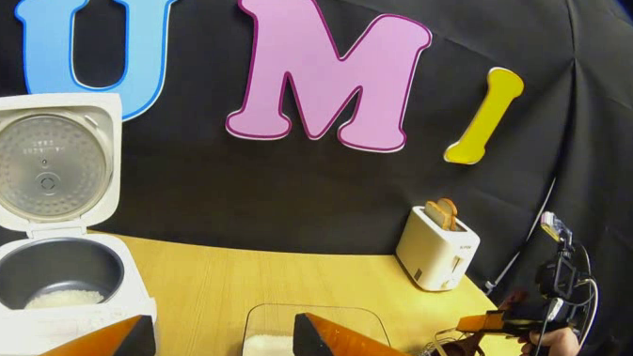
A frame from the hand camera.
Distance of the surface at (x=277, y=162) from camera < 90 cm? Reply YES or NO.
YES
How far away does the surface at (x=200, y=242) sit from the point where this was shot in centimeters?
64.7 cm
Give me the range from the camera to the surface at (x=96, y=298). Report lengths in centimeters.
36.5 cm
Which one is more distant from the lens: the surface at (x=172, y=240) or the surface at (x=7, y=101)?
the surface at (x=172, y=240)
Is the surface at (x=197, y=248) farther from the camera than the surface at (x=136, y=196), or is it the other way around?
the surface at (x=197, y=248)
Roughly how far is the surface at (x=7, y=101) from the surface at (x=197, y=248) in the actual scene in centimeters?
55.7 cm
